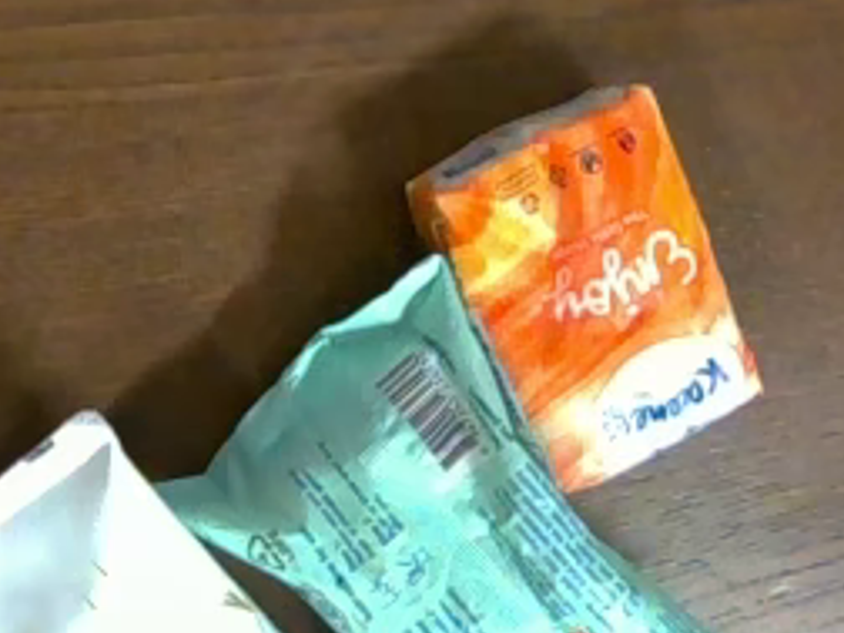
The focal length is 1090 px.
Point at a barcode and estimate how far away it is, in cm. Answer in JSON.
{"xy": [420, 390], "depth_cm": 22.0}
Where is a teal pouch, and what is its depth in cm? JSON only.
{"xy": [373, 487], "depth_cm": 21.5}
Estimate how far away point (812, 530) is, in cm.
26.9
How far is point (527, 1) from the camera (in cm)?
23.9
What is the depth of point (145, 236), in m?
0.23
